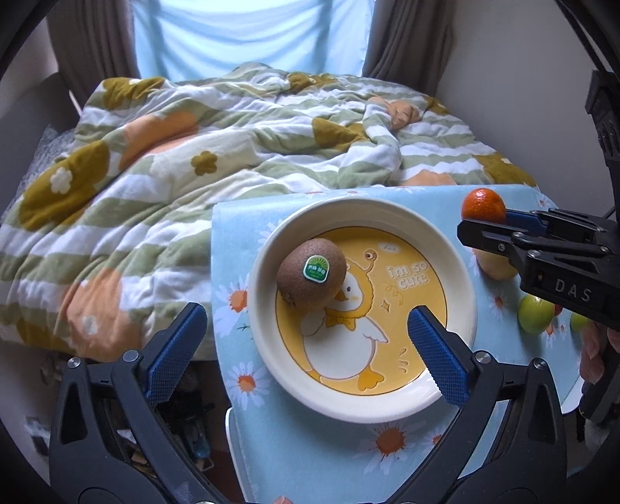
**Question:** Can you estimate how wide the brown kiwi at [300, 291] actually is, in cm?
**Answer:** Maybe 6.0 cm.

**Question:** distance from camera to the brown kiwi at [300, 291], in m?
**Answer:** It's roughly 0.168 m from the lens.

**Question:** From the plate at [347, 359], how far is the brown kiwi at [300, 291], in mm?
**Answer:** Roughly 69 mm.

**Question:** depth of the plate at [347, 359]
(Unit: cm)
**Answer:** 17.0 cm from the camera.

